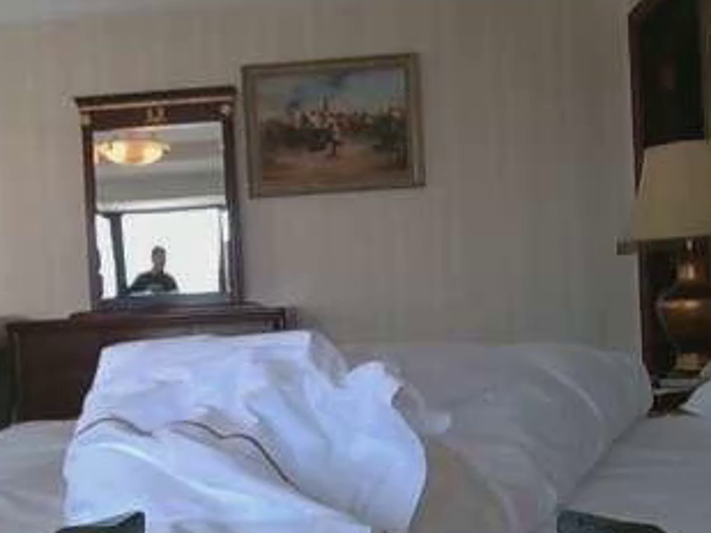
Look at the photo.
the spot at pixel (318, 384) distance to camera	0.88 meters.
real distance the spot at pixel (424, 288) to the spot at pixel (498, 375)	2.73 meters.
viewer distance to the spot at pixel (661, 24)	3.81 meters.
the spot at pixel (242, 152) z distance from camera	4.13 meters.
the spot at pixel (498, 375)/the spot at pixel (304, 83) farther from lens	The spot at pixel (304, 83).
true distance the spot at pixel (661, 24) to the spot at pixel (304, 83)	1.52 meters.
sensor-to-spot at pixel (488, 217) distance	4.13 meters.
